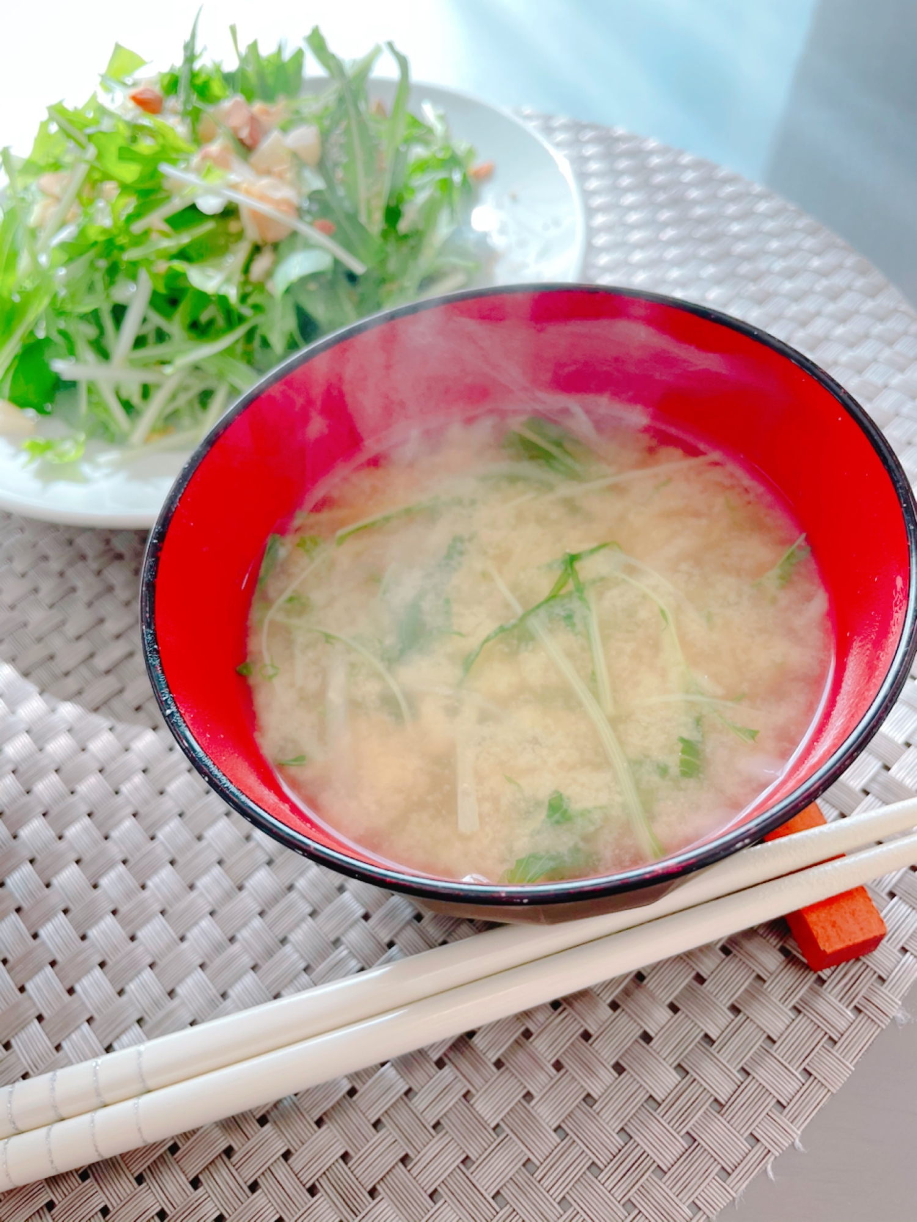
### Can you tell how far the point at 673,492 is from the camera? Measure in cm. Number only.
23.4

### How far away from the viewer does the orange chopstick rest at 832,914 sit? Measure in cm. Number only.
20.4

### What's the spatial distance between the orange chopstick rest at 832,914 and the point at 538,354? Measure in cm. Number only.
10.0

